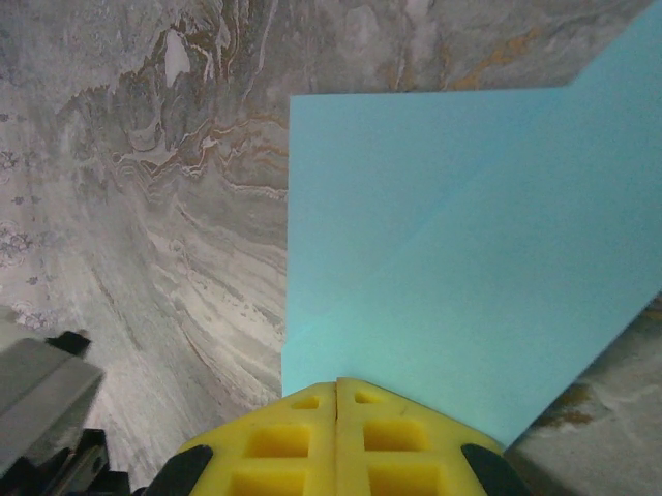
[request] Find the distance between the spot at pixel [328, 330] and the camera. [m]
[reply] Approx. 0.097 meters
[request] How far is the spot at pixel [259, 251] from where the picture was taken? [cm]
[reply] Approx. 11.9 centimeters
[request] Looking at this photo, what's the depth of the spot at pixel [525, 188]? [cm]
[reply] Approx. 5.8 centimeters
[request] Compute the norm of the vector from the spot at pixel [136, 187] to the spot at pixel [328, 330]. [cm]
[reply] Approx. 14.5 centimeters
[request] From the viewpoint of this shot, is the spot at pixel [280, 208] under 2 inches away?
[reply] No
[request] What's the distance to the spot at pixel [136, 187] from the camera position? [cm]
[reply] Approx. 19.5 centimeters
